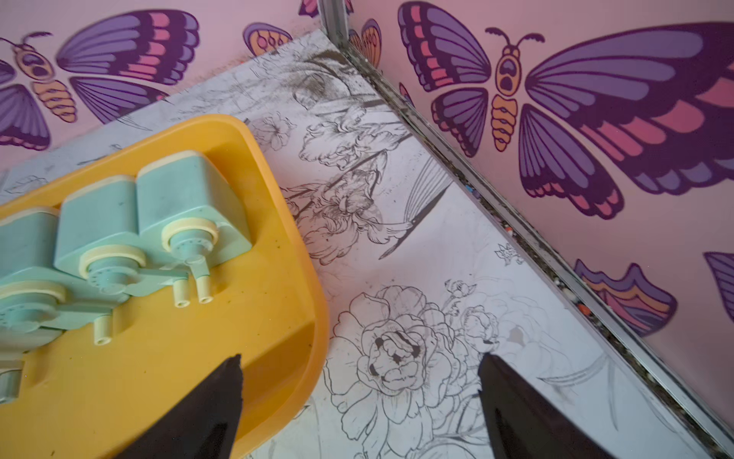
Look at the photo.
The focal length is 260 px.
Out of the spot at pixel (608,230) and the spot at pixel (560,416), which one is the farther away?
The spot at pixel (608,230) is further.
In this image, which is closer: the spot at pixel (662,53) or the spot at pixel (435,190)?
the spot at pixel (662,53)
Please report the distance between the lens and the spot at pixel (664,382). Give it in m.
That's 0.212 metres.
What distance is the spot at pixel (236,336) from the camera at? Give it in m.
Looks like 0.217 metres.
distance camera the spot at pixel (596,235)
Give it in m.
0.216 metres or so.
